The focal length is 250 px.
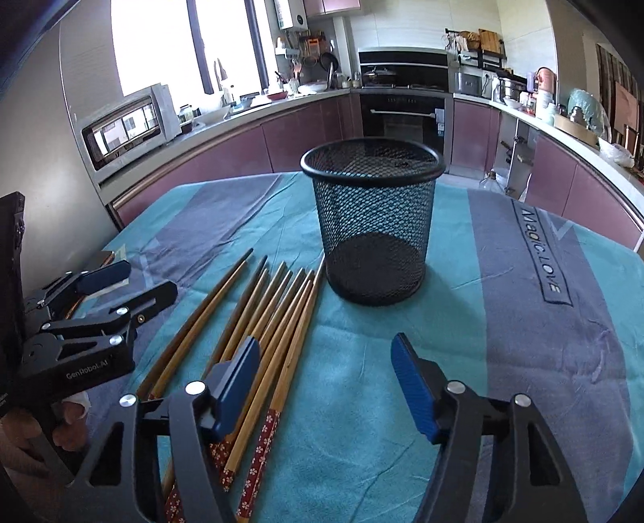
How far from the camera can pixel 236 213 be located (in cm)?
30.7

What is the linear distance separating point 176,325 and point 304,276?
0.398 feet

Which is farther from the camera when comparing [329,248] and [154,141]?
[154,141]

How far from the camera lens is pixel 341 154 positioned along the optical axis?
0.167 metres

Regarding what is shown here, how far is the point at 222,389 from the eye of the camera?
0.244 ft

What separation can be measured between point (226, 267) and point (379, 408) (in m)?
0.185

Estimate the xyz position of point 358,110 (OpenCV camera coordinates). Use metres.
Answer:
(0.326, -1.523, 1.856)

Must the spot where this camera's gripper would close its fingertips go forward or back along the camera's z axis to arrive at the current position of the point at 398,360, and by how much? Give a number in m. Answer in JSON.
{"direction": "back", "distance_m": 0.022}

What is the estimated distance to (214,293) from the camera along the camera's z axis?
0.668ft

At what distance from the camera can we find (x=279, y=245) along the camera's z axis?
0.243m

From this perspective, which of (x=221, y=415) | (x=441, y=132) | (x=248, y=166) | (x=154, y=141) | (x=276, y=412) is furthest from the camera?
(x=441, y=132)

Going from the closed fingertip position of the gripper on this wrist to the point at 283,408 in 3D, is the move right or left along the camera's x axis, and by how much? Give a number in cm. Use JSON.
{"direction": "left", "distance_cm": 2.4}

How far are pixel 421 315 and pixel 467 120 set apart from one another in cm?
226.0

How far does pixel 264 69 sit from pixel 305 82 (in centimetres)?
42.3

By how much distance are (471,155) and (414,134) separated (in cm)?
56.4

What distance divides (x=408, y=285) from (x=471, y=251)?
3.45 inches

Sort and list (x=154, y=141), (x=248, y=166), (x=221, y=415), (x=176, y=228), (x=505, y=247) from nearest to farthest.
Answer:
(x=221, y=415)
(x=505, y=247)
(x=176, y=228)
(x=154, y=141)
(x=248, y=166)

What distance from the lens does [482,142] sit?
1.603 metres

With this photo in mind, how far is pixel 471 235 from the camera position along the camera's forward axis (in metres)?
0.215

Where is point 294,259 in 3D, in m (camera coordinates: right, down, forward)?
(-0.026, -0.017, 0.225)

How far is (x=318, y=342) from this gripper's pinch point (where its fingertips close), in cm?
3.3

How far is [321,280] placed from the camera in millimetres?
202

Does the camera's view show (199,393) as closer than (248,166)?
Yes

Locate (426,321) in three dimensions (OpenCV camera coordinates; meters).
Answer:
(0.072, 0.030, 0.160)

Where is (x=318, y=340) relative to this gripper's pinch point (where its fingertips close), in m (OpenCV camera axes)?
(-0.004, 0.005, 0.033)

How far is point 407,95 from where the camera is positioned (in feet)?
5.275

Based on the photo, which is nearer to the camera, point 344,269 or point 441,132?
point 344,269
